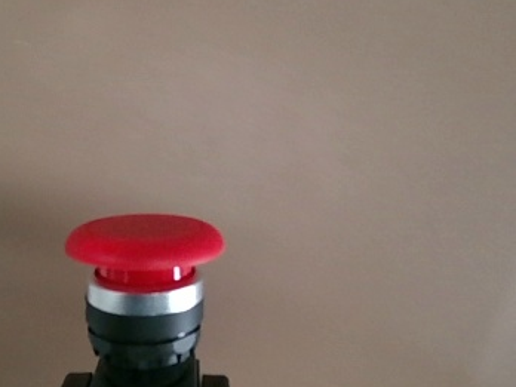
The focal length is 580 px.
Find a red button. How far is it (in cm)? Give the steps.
Pixel: (140, 252)
Edge pixels: (67, 252), (221, 252)
Apparent size = 221 - 67 = 154 px
Actual size ~ 3.7 cm
Depth = focal length * actual size / apparent size = 580 * 3.7 / 154 = 13.9 cm
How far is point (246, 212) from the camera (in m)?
0.45
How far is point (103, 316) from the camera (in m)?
0.14
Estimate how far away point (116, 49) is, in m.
0.43
